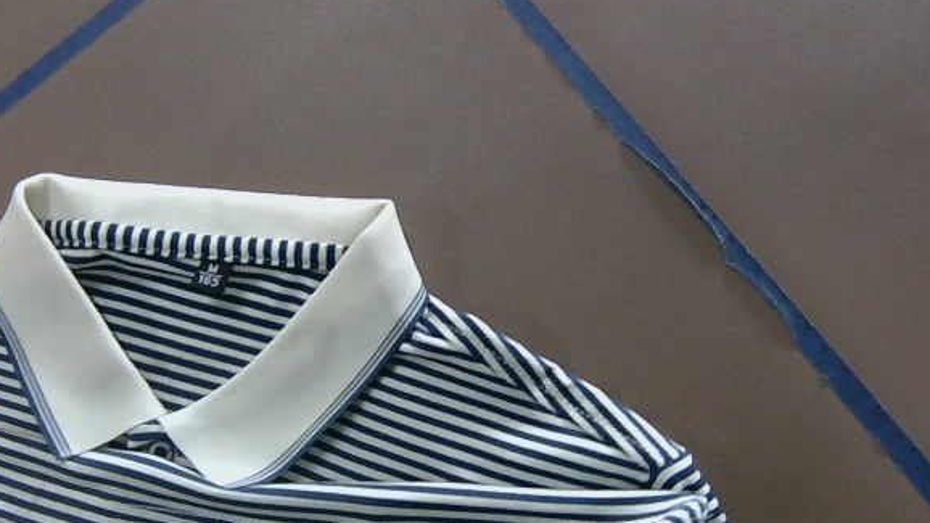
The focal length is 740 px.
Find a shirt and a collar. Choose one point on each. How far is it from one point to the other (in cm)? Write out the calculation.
Shirt: pixel (251, 483), depth ~ 27.8 cm
Collar: pixel (240, 433), depth ~ 28.5 cm
Gap across the image ~ 1.9 cm
Depth gap = 28.5 - 27.8 = 0.7 cm
Total distance = sqrt(gap across the image**2 + depth gap**2) = sqrt(1.9**2 + 0.7**2) = 2.0 cm
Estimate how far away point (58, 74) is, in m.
0.336
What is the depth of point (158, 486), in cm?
27.9
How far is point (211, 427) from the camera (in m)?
0.286
